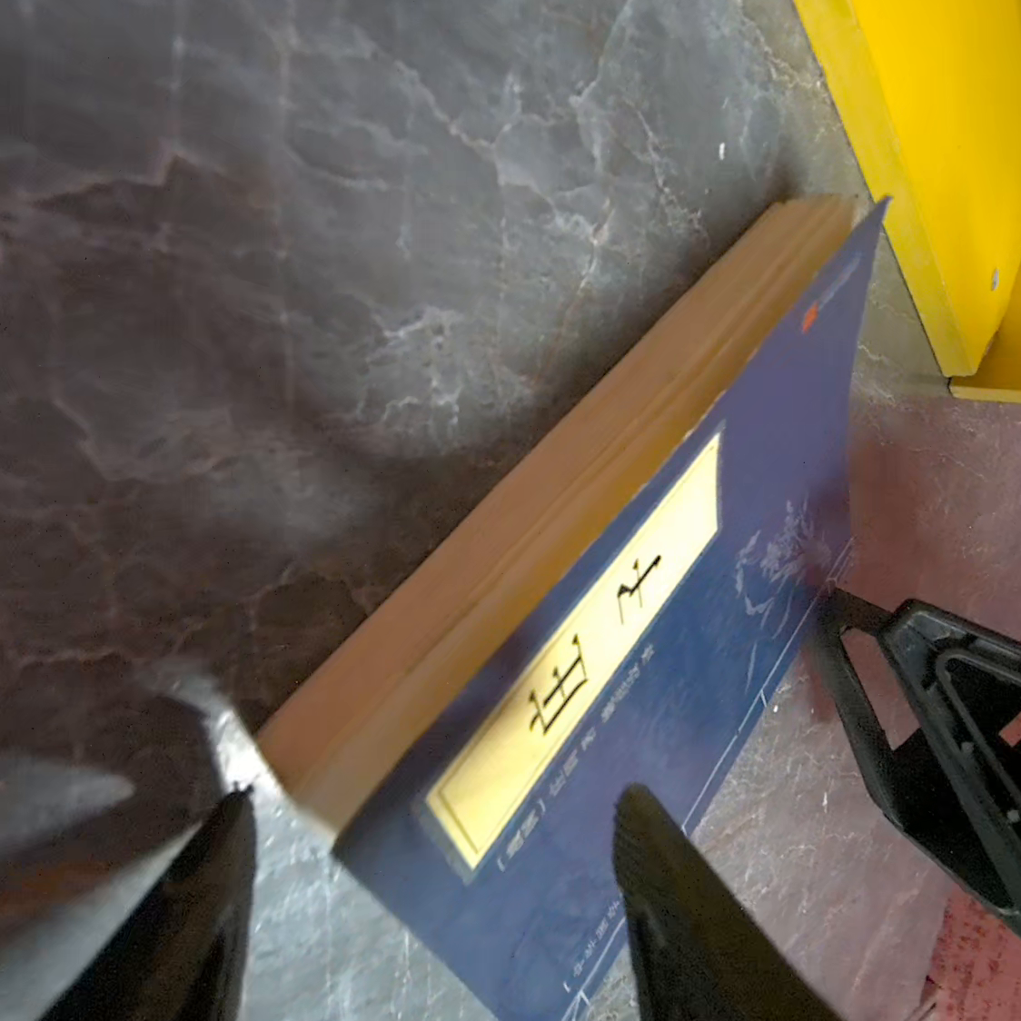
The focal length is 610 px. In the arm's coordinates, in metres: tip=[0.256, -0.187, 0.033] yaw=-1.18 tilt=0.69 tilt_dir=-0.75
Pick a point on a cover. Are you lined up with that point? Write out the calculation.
Cover: pixel (609, 591)
Going straight down, the gripper lands at: (419, 815)
Error right in the image ≈ 0.046 m
Error up in the image ≈ 0.023 m
Image right, in the arm's axes = (cos(yaw), sin(yaw)) = (cos(-1.18), sin(-1.18)) = (0.381, -0.925)
Image up, in the arm's axes = (-sin(yaw), cos(yaw)) = (0.925, 0.381)
Move = error right × image right + error up × image up = 0.046 × (0.381, -0.925) + 0.023 × (0.925, 0.381) = (0.039, -0.034) m
Goal = tip + move = (0.256, -0.187) + (0.039, -0.034) = (0.295, -0.221) m
Length of the move = √(0.039² + (-0.034)²) = 0.052 m
Lined up (within 0.02 m)? 0.052 ≥ 0.02, so no
